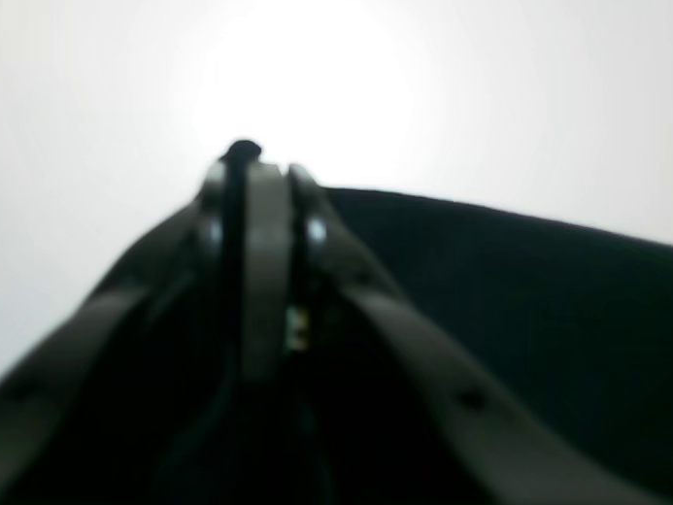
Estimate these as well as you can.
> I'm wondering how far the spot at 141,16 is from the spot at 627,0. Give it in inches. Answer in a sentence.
It comes to 5.1 in.
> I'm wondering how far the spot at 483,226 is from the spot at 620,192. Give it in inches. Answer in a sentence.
It comes to 1.5 in.
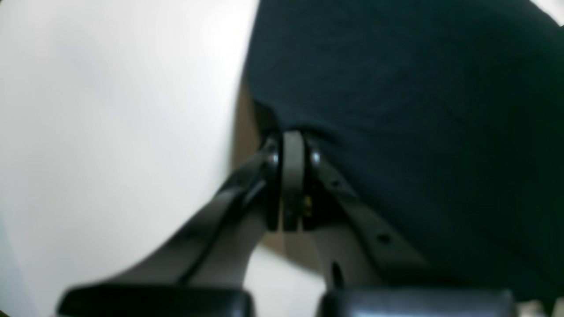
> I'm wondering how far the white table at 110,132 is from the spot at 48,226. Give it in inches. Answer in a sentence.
It comes to 3.4 in.
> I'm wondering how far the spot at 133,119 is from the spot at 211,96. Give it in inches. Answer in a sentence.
It comes to 2.8 in.
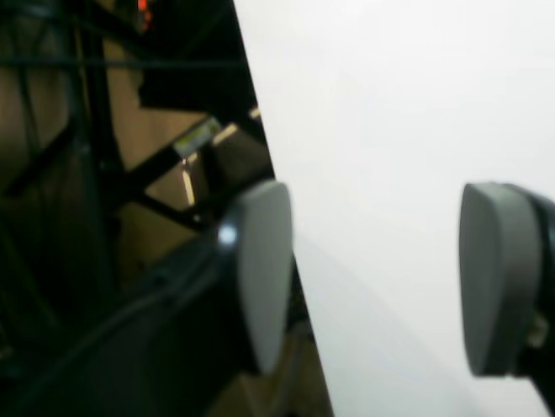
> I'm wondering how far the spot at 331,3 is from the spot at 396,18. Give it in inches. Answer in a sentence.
It comes to 2.5 in.
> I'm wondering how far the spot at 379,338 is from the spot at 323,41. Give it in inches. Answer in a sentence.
It comes to 8.6 in.
